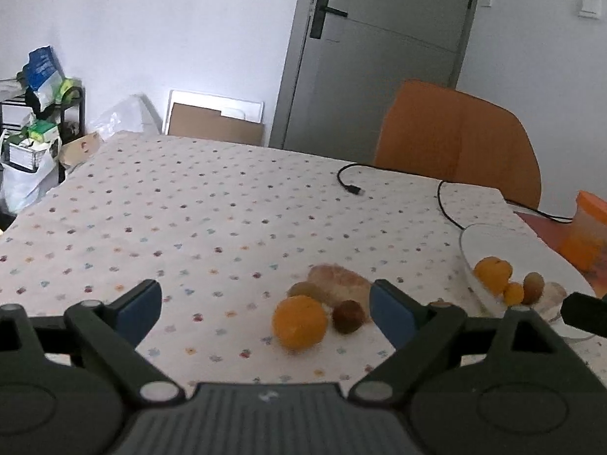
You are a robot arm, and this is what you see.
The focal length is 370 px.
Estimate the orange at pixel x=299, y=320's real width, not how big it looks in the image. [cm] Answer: 3.6 cm
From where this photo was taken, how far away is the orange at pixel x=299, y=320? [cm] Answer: Estimated at 23.1 cm.
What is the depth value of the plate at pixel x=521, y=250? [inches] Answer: It's about 15.0 in away.
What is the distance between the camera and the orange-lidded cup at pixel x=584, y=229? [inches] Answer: Roughly 16.2 in.
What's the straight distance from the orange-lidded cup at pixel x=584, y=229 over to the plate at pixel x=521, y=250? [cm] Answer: approx 17.4 cm
